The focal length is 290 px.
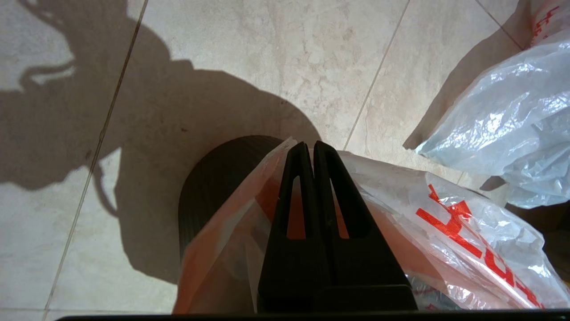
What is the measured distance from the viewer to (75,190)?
0.312 m

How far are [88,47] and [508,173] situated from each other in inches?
26.77

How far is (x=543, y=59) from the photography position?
424 mm

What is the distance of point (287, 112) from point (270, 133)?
3.8 cm

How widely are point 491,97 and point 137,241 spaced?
1.805ft

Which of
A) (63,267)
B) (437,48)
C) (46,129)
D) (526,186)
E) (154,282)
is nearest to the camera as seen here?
(46,129)

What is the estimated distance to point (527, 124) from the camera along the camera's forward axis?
45.6 centimetres

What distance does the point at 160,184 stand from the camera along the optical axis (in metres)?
0.347

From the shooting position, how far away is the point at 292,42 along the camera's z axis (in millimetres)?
360

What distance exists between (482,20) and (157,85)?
1.716 feet

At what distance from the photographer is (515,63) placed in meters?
0.431

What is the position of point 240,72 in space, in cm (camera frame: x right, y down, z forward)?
(-5.4, -11.2, 34.6)

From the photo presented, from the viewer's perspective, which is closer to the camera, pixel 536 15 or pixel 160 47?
pixel 160 47

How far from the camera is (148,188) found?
34.3cm

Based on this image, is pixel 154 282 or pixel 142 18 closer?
pixel 142 18

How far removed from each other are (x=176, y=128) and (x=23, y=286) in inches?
9.51

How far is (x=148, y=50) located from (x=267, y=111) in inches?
5.92

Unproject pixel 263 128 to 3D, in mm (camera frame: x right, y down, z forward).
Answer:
(-29, -49, 379)

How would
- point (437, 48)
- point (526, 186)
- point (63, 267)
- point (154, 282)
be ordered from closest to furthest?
point (63, 267)
point (154, 282)
point (437, 48)
point (526, 186)

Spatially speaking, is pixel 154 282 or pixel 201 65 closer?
pixel 201 65

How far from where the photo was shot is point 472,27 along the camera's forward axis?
476 mm

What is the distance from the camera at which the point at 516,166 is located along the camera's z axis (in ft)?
1.714

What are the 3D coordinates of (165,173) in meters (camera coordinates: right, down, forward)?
(-0.144, 0.010, 0.345)
